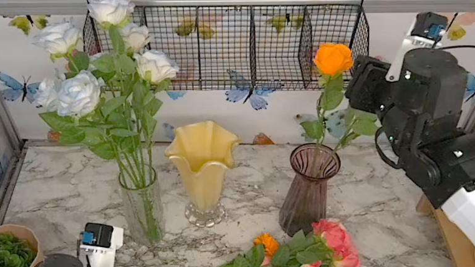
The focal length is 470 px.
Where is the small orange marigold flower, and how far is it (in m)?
(269, 242), 0.999 m
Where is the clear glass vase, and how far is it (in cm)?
(138, 182), 94.6 cm
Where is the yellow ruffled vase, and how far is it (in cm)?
(203, 151), 98.9 cm
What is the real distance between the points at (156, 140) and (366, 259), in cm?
52.3
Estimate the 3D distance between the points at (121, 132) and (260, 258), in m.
0.380
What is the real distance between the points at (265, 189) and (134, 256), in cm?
35.3
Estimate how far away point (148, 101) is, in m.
0.819
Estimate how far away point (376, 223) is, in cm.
108.1
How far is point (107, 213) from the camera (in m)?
1.098
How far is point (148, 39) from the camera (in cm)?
85.3
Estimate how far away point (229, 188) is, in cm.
114.5
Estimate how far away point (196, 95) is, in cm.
115.7
